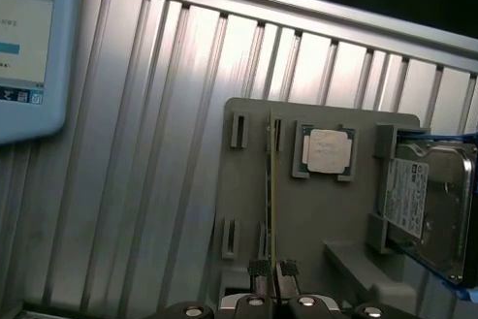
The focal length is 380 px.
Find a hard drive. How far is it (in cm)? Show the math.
Location: (439, 218)
Edge pixels: (429, 268), (444, 142)
Apparent size = sqrt((444 - 429)**2 + (268 - 142)**2) = 127 px
Actual size ~ 9.8 cm
Depth = focal length * actual size / apparent size = 380 * 9.8 / 127 = 29.3 cm
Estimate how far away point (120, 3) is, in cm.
38.4
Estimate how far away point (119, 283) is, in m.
0.395
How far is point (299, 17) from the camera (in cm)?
39.7
